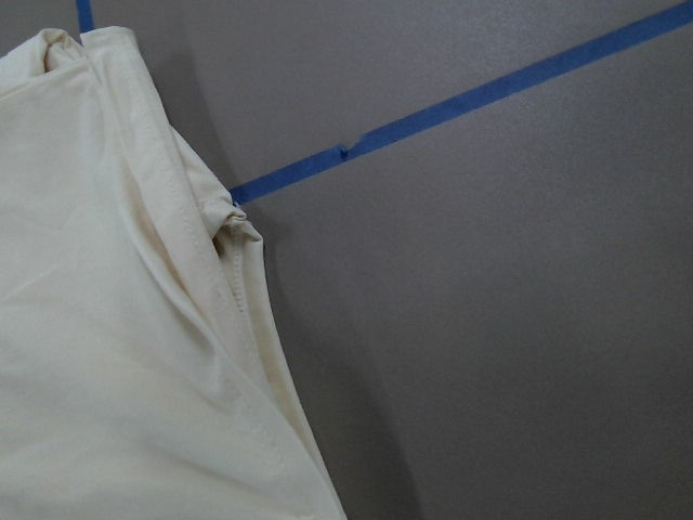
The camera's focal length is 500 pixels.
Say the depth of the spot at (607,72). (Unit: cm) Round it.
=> 21
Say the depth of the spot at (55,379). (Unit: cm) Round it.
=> 24
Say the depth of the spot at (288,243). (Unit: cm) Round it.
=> 24
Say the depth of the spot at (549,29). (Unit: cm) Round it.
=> 23
